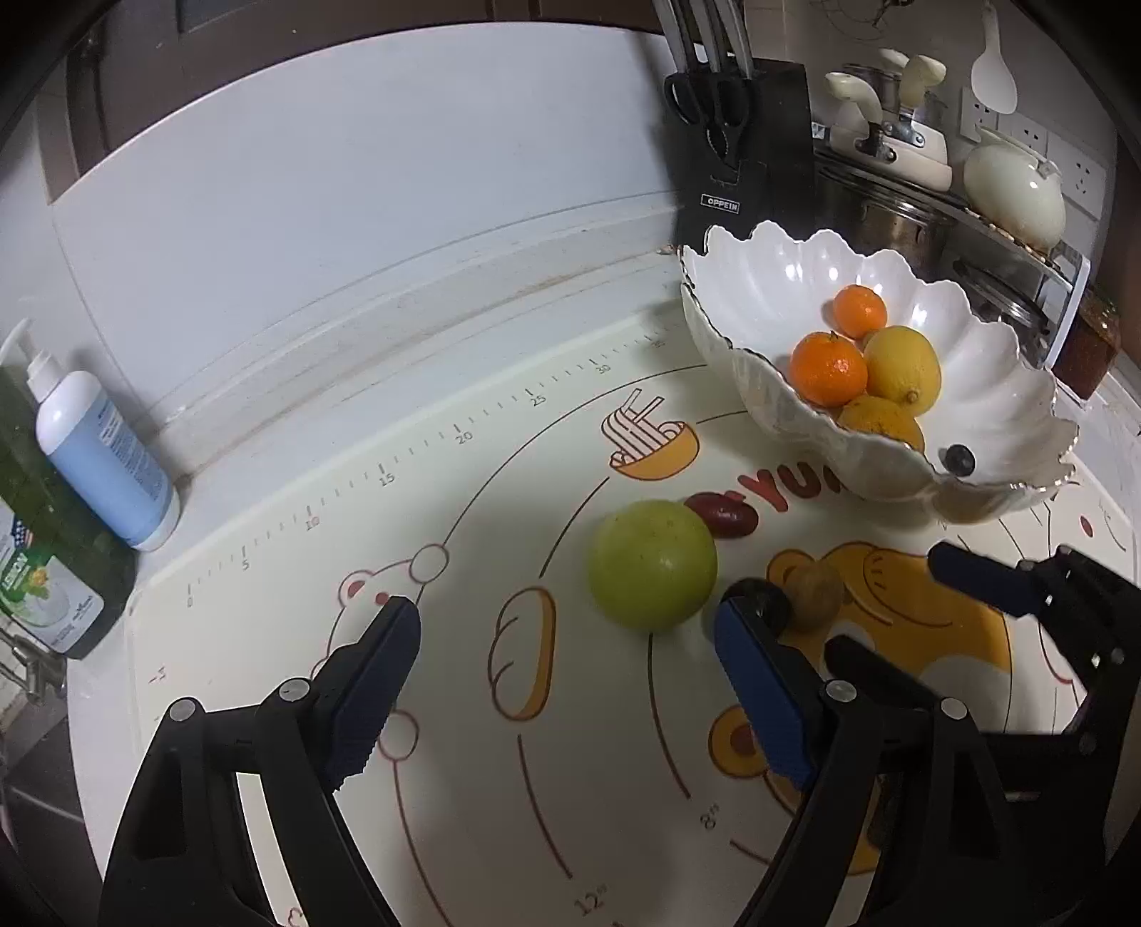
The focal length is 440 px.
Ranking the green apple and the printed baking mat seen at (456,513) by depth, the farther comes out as the printed baking mat.
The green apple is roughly 4.7 cm across.
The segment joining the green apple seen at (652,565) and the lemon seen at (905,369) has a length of 18.8 cm.
